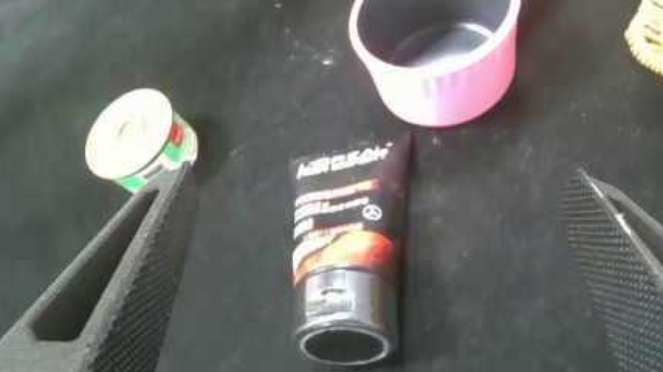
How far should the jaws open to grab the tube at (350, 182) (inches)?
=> 2 in
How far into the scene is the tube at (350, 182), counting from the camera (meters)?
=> 0.27 m
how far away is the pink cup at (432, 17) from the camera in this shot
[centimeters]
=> 32 cm
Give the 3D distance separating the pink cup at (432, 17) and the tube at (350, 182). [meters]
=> 0.13 m
